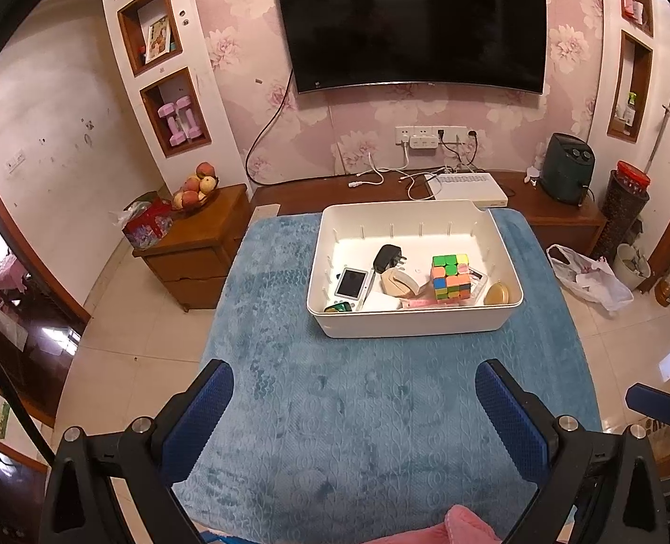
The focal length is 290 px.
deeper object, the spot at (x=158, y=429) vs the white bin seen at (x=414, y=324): The white bin seen at (x=414, y=324).
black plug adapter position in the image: (x=387, y=257)
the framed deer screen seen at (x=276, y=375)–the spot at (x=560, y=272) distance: Not in view.
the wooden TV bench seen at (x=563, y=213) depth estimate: 38 in.
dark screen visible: Yes.
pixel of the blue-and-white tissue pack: Not in this picture.
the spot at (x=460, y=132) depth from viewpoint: 44 in.
